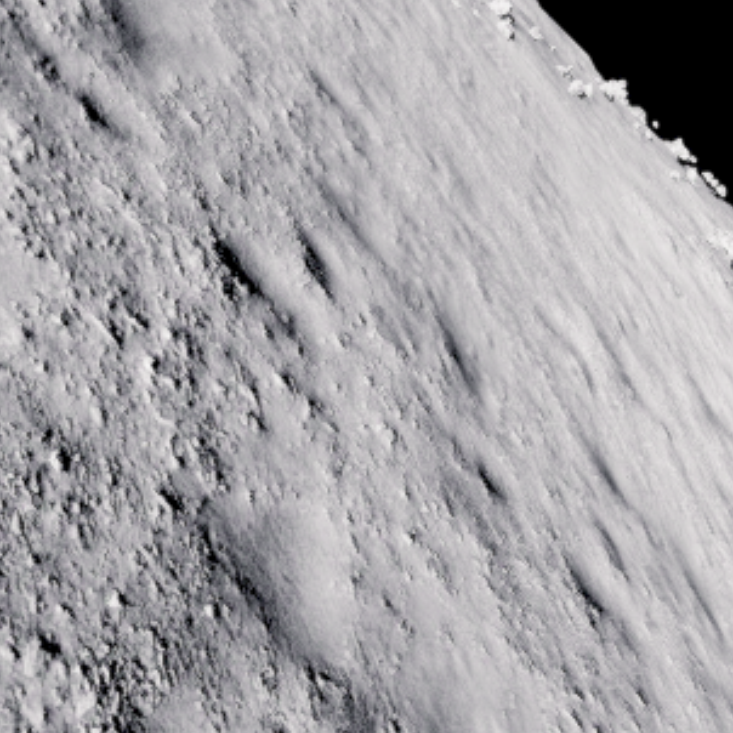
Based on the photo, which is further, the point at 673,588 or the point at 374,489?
the point at 673,588

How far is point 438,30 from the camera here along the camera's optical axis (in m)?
14.5

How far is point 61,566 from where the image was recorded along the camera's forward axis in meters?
3.08

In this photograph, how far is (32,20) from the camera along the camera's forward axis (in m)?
4.86

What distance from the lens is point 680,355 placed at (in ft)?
46.2

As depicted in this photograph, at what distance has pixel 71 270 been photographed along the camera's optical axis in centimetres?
397

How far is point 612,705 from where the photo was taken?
6191 millimetres

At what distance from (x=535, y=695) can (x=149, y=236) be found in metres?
3.89

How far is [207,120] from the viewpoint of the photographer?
603 centimetres

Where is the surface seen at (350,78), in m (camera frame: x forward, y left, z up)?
(9.43, 0.20, 3.64)

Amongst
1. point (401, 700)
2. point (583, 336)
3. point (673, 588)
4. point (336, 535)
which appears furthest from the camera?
point (583, 336)

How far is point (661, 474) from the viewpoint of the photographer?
10275mm

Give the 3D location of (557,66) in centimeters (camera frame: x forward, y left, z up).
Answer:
(2119, -535, 848)

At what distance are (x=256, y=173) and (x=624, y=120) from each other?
2044 cm

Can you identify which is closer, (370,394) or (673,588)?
(370,394)

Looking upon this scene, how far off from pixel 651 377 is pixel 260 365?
8.97m

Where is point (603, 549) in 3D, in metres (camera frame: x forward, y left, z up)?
(7.66, -2.25, -1.70)

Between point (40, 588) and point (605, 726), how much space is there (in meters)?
4.52

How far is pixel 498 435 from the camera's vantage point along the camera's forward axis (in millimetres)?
7207

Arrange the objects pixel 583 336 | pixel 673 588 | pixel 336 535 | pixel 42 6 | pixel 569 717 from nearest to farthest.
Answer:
pixel 336 535
pixel 42 6
pixel 569 717
pixel 673 588
pixel 583 336

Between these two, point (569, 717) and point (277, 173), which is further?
point (277, 173)

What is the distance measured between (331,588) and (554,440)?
4435mm

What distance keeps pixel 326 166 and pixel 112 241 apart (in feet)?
11.4
